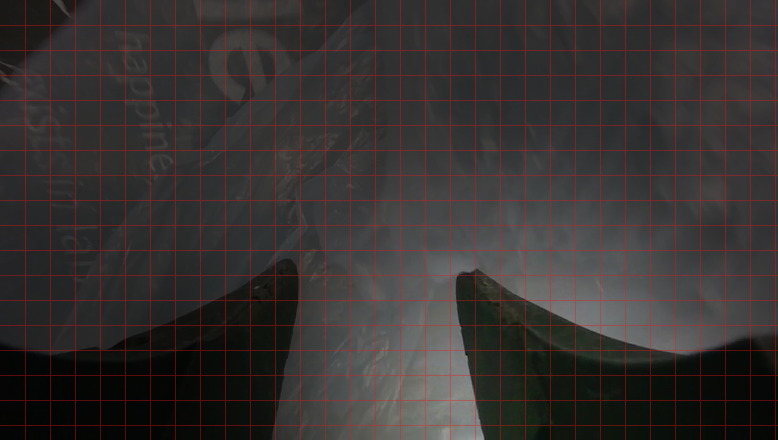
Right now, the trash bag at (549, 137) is 10.0 cm from the gripper tips.
